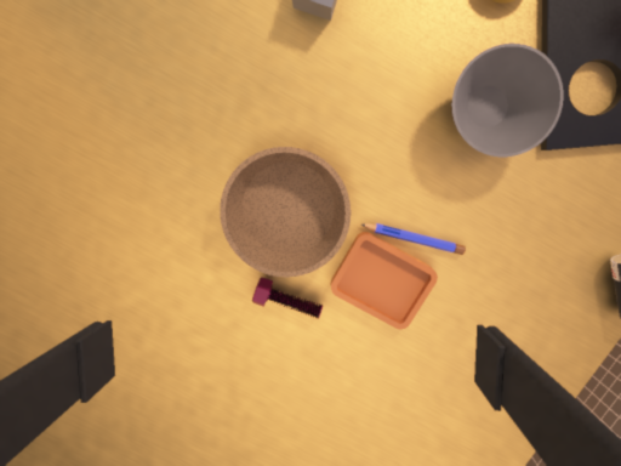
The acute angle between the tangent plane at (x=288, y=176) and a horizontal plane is 0°.
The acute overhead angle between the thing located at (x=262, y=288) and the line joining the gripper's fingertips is 20°.
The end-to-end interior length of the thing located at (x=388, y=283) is 8 cm.
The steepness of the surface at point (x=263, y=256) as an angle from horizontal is 75°.
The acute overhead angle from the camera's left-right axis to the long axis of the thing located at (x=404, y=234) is 14°.
